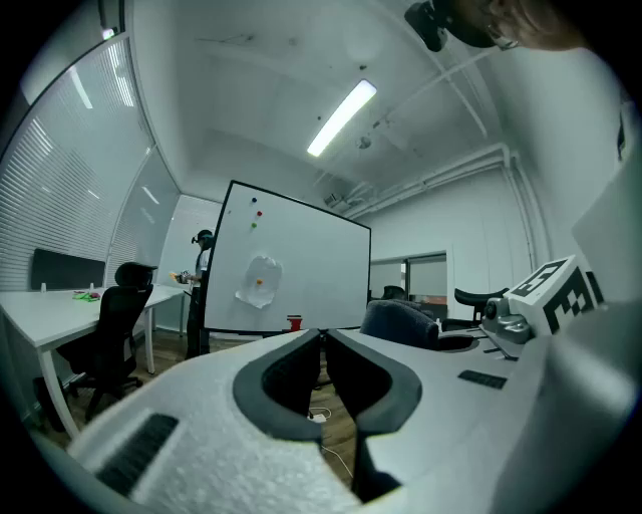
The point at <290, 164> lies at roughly 9.9 feet from the camera.
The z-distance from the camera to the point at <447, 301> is 5.7 feet.
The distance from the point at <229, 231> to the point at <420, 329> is 3.1 feet.
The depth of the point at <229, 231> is 2.6 feet.
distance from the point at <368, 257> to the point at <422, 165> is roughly 8.4 feet
